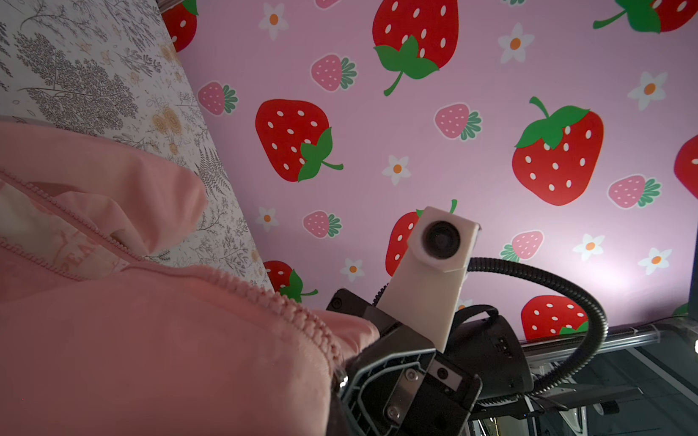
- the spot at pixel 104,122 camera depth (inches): 13.5
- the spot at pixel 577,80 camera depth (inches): 24.5
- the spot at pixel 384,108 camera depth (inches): 25.5
